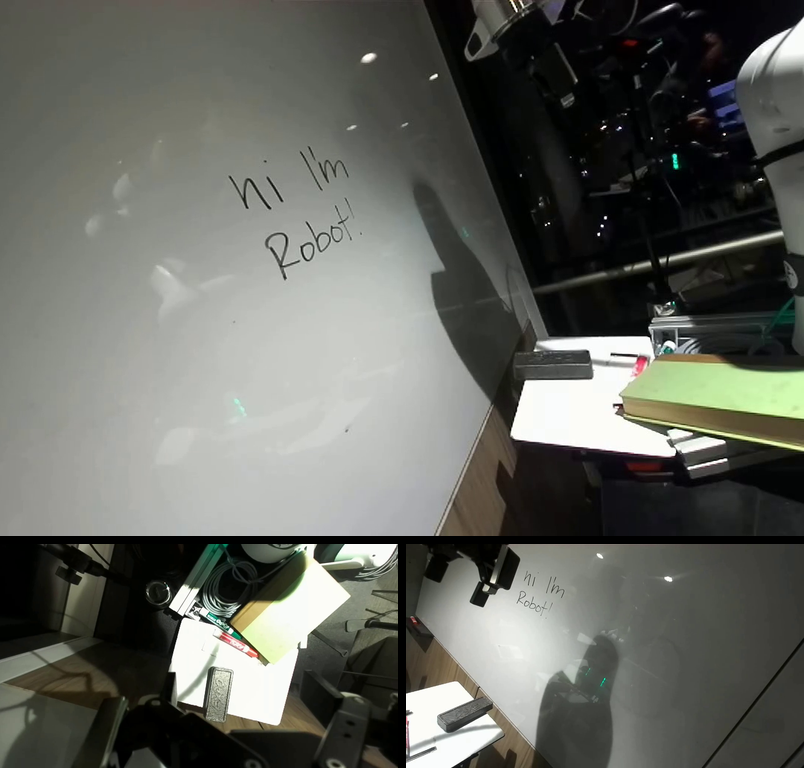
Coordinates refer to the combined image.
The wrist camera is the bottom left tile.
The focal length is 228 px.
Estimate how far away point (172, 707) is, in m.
0.109
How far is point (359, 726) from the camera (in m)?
0.090
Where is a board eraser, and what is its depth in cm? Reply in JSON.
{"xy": [218, 695], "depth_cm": 55.3}
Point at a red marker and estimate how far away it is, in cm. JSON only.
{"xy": [235, 643], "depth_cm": 56.0}
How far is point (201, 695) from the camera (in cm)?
56.0
